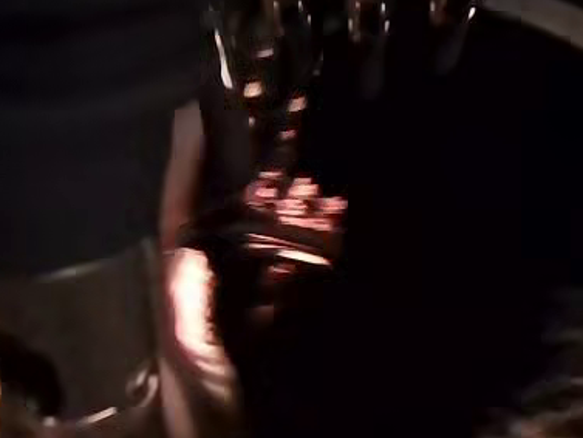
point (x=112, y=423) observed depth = 8.7 centimeters
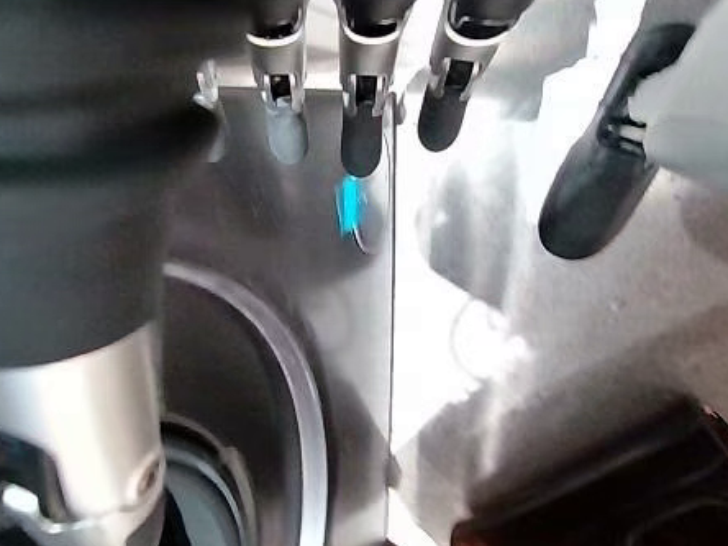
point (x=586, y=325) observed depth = 59.4 centimeters
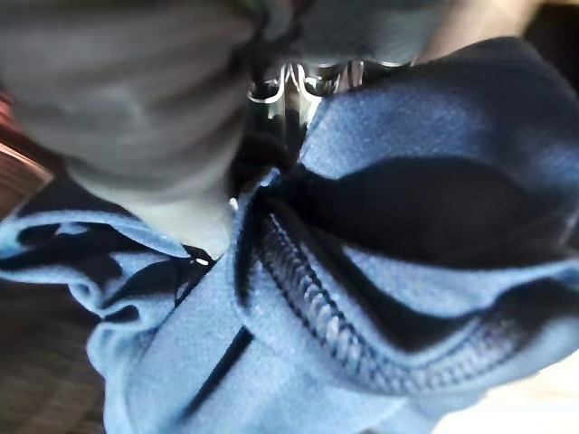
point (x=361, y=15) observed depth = 7.4 centimeters
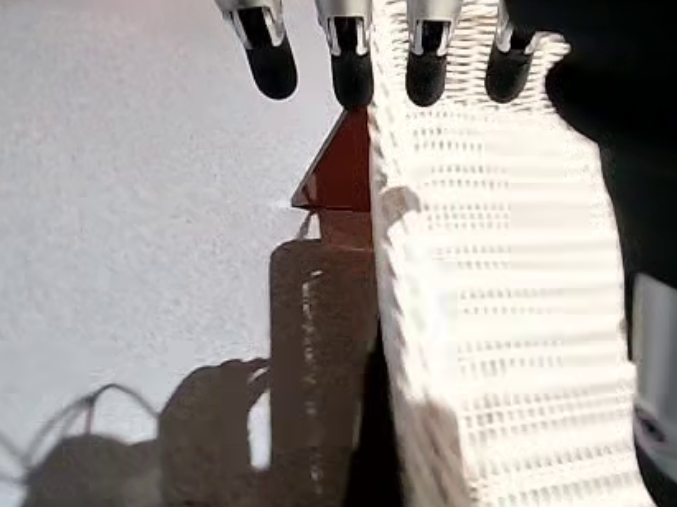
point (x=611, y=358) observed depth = 28.1 centimeters
